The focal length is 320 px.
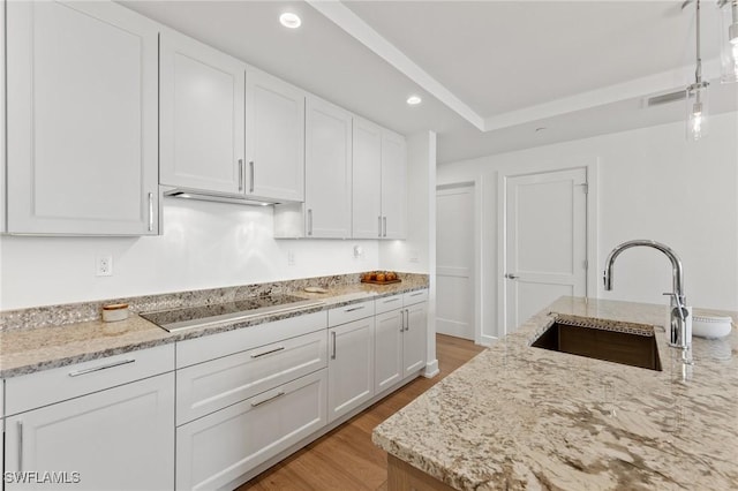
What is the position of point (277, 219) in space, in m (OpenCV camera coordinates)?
(-0.73, -0.21, 2.54)

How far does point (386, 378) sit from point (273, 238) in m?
1.48

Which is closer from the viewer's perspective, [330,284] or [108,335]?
[108,335]

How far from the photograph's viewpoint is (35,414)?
3.65 ft

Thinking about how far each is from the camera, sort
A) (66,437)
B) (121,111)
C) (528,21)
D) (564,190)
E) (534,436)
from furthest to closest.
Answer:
(564,190)
(528,21)
(121,111)
(66,437)
(534,436)

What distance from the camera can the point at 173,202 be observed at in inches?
78.7

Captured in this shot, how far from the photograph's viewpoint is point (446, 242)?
453 centimetres

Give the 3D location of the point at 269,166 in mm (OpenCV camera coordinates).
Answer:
(-672, -532, 2164)

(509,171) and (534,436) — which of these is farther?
(509,171)

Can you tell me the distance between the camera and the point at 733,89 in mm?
2346

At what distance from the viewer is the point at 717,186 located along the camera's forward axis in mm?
2787

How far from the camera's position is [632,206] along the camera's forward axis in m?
3.16

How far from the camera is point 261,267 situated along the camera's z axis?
2469 millimetres

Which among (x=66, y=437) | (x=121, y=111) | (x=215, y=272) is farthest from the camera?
(x=215, y=272)

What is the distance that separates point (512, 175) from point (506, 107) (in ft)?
3.52

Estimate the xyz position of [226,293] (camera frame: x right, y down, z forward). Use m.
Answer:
(-0.98, 0.33, 2.22)

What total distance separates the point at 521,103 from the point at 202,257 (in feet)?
9.49

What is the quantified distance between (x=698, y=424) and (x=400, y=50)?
88.2 inches

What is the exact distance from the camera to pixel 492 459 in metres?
0.55

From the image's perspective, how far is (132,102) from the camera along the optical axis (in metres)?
1.58

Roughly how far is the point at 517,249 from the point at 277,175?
291 centimetres

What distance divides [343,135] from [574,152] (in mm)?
2527
